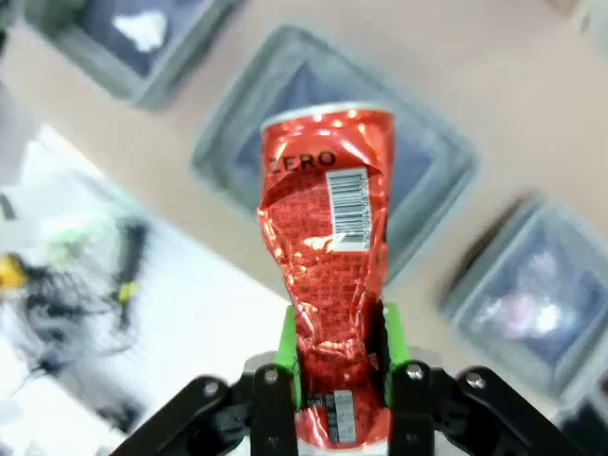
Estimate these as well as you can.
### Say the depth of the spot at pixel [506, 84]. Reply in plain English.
0.444 m or so.

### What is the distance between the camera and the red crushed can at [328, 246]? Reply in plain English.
Depth: 0.116 m.

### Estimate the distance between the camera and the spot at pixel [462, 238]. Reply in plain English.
It's about 0.498 m away.

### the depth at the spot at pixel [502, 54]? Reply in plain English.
Around 0.436 m.

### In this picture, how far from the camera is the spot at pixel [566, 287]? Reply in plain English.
I'd estimate 0.489 m.

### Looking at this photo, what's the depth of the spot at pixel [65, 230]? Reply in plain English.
Close to 0.671 m.

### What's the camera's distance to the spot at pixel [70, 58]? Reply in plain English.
Roughly 0.425 m from the viewpoint.

